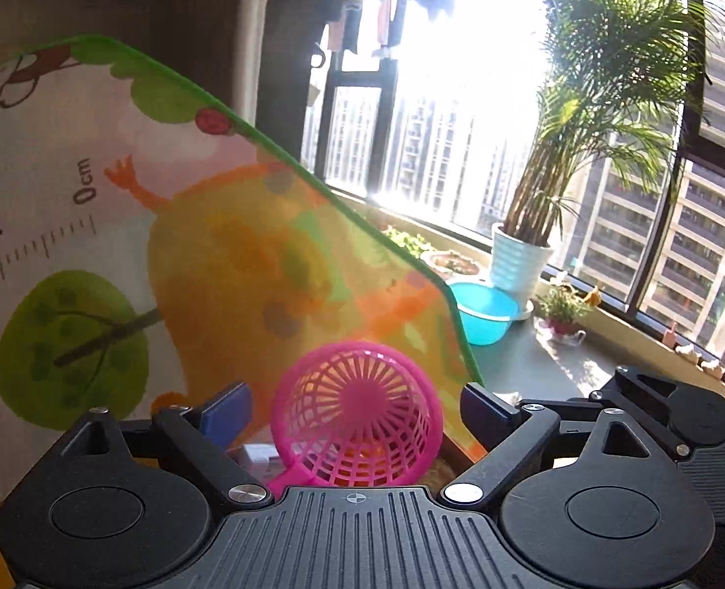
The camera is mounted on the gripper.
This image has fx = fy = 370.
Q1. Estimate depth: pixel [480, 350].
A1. Roughly 1491 millimeters from the viewpoint.

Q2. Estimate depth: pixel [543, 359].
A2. Roughly 1508 millimeters from the viewpoint.

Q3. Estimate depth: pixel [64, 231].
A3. Roughly 237 millimeters from the viewpoint.

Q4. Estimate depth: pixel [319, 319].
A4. Roughly 375 millimeters from the viewpoint.

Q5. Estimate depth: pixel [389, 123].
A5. Roughly 2438 millimeters from the viewpoint.

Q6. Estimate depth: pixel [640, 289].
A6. Roughly 1510 millimeters from the viewpoint.

